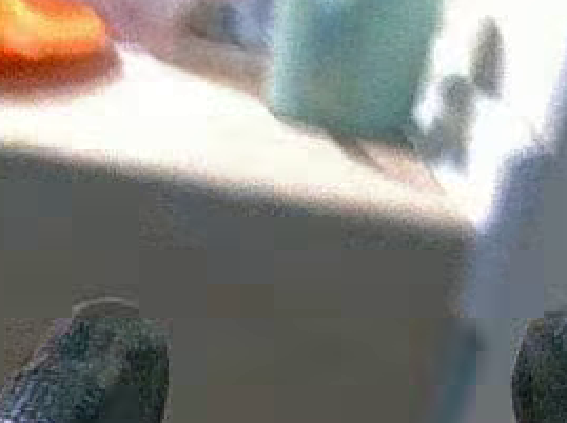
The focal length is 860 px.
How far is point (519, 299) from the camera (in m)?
0.305
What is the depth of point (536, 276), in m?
0.300
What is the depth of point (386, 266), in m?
0.303
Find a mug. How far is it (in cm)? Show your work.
Location: (355, 11)
Edge pixels: (274, 17), (426, 59)
Span in the image = √((426 - 274)² + (59 - 17)²) = 158 px
Physical span ≈ 7.3 cm
Distance = focal length × physical span / span in the image = 860 × 7.3 / 158 = 39.7 cm
